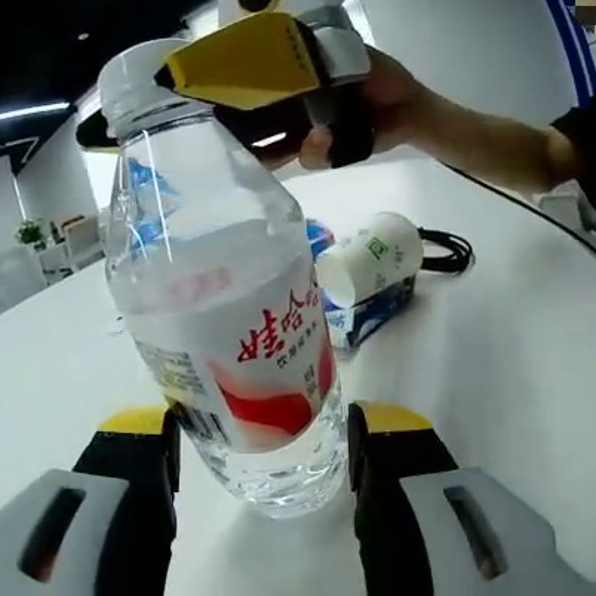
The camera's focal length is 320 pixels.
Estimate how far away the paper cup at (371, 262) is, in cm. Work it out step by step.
Real size ≈ 5.1 cm
Opposite edges: (357, 235), (384, 287)
Apparent size = √((384 - 357)² + (287 - 235)²) = 59 px
Distance = focal length · real size / apparent size = 320 · 5.1 / 59 = 27.7 cm
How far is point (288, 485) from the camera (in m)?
0.10
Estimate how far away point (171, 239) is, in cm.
6.8
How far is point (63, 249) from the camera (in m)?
2.61
